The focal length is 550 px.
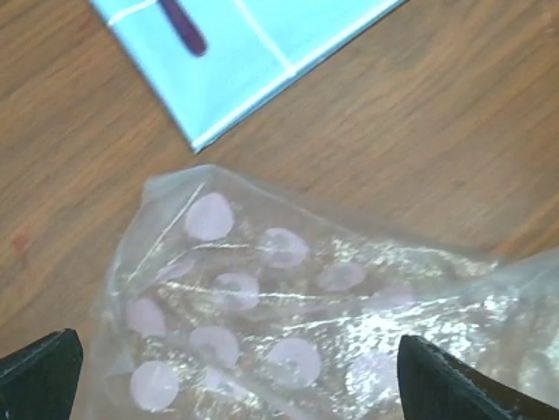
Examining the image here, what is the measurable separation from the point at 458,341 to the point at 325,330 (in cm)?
9.1

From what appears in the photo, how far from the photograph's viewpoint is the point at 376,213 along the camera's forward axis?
1.093 ft

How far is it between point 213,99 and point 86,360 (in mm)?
166

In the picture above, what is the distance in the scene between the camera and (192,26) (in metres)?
0.323

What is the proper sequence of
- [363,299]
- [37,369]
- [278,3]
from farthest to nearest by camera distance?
1. [278,3]
2. [363,299]
3. [37,369]

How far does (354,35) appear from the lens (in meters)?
0.331

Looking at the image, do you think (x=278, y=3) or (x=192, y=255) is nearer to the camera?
(x=192, y=255)

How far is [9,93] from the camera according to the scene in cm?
31.6

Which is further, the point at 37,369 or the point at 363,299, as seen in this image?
the point at 363,299

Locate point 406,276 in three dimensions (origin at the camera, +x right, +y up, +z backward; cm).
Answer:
(7.7, -4.1, -33.3)

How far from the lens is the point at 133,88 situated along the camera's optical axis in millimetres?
323

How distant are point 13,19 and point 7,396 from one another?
27.8cm

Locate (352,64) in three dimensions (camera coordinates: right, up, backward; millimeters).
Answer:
(43, 86, -335)

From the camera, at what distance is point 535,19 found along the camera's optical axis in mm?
346

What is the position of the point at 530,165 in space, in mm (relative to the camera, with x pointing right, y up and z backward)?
(154, 27, -343)

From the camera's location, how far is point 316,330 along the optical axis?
0.945ft

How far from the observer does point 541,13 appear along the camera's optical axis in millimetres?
346

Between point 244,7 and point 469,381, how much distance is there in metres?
0.273

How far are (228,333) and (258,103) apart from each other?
13.4cm

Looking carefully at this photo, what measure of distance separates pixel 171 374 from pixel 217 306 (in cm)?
4.3

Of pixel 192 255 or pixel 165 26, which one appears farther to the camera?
pixel 165 26

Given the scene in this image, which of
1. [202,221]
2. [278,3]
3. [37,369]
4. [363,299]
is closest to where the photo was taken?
[37,369]

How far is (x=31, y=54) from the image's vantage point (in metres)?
0.318
